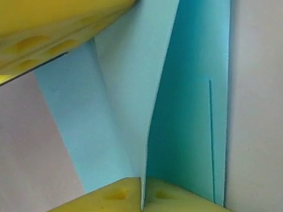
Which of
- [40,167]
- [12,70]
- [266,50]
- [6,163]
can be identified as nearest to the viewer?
[266,50]

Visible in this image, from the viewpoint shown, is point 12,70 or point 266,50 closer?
point 266,50

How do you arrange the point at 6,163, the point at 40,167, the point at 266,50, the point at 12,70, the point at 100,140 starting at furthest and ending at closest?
the point at 6,163 → the point at 40,167 → the point at 100,140 → the point at 12,70 → the point at 266,50

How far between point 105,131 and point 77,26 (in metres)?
0.05

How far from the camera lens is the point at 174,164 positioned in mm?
93

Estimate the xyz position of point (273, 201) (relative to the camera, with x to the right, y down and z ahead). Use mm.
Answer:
(28, 20, 73)

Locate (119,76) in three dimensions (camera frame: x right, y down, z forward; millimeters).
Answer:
(-7, -9, 101)

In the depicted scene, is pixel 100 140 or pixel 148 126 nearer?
pixel 148 126

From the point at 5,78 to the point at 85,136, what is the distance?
0.04 meters

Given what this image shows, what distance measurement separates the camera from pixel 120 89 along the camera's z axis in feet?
0.34

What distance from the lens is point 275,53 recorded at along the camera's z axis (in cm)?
6.8

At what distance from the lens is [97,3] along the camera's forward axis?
0.07 m

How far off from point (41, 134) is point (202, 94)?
100mm

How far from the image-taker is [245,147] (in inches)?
3.01

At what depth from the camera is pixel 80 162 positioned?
12.9 centimetres

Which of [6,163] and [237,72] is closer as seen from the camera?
[237,72]

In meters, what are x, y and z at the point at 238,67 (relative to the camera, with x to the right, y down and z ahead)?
(0.022, -0.009, 0.075)

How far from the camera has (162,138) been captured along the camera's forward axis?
9.5cm

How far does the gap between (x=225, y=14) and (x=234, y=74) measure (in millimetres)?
14

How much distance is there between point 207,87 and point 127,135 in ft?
0.11

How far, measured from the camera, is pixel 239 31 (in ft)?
0.24

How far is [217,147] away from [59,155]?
8.6 cm

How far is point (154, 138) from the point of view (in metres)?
0.10
